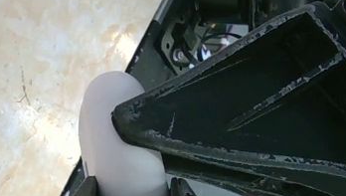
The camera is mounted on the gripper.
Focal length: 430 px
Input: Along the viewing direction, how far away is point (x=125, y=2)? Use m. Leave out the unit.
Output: 0.420
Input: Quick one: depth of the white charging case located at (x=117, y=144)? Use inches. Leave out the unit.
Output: 5.4
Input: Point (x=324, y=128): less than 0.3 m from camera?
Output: yes
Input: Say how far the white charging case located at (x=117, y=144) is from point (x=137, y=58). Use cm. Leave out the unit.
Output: 31.5
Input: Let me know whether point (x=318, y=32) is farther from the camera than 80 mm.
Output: yes
